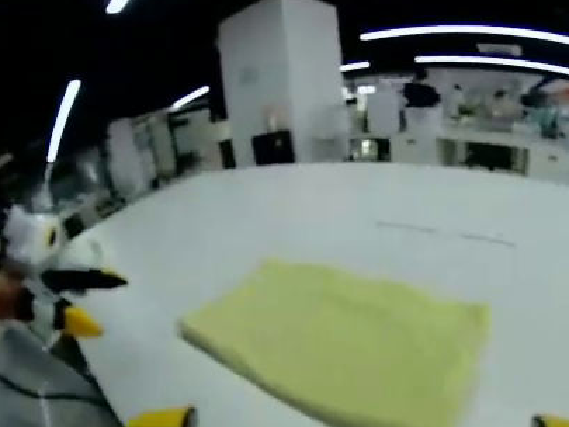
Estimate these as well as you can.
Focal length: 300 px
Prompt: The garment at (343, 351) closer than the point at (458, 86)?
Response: Yes

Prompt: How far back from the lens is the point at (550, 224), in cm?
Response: 46.0cm or so.

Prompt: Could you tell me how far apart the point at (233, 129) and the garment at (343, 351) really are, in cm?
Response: Around 335.9cm.

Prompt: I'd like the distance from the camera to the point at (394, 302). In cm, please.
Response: About 34.0cm.

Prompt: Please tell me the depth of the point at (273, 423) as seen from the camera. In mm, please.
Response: 221mm.

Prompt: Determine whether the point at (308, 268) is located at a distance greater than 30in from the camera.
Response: No

